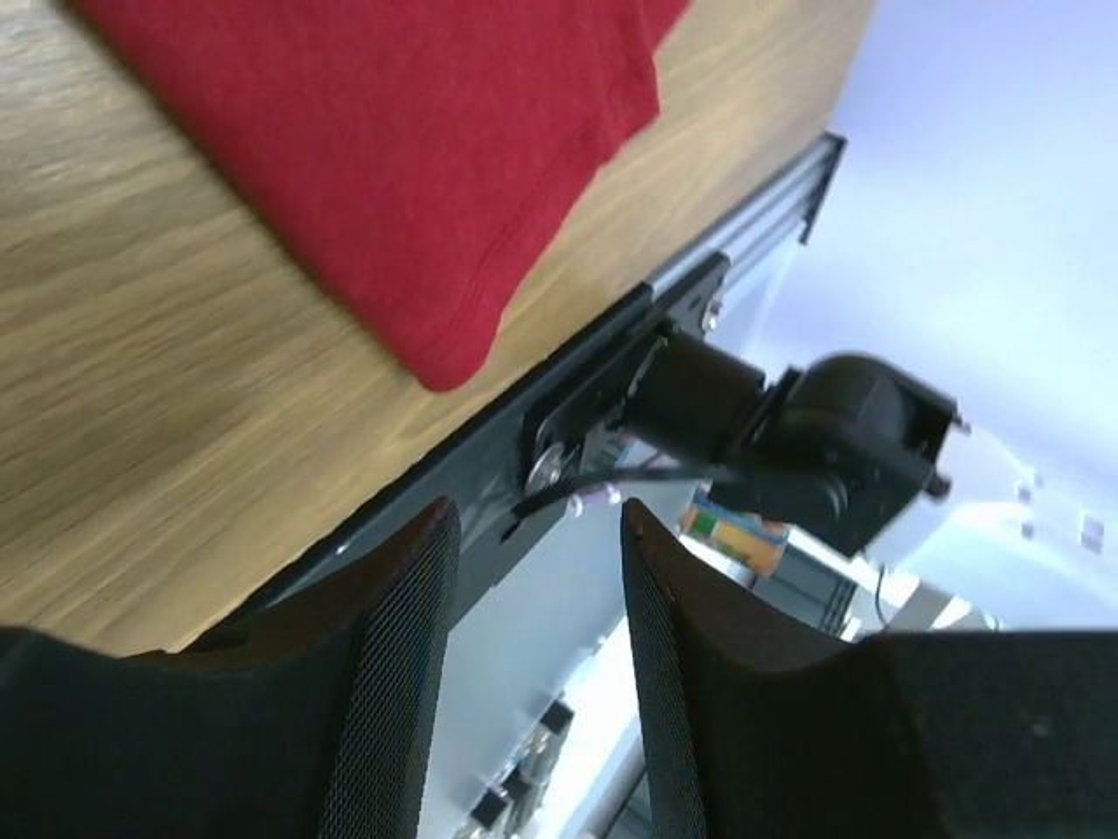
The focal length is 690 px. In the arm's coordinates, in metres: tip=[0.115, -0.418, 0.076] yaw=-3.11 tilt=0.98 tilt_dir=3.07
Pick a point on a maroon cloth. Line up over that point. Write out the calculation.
Maroon cloth: at (416, 140)
Spot straight below the gripper: (324, 385)
Offset right in the picture ≈ 0.041 m
Offset up in the picture ≈ 0.046 m
Picture right, in the arm's axes = (cos(yaw), sin(yaw)) = (cos(-3.11), sin(-3.11)) = (-1.000, -0.032)
Picture up, in the arm's axes = (-sin(yaw), cos(yaw)) = (0.032, -1.000)
Move = offset right × picture right + offset up × picture up = 0.041 × (-1.000, -0.032) + 0.046 × (0.032, -1.000) = (-0.040, -0.047) m
New position = tip + move = (0.115, -0.418) + (-0.040, -0.047) = (0.075, -0.465) m
Length of the move = √((-0.040)² + (-0.047)²) = 0.062 m
Lined up to begin with (within 0.02 m)? 0.062 ≥ 0.02, so no
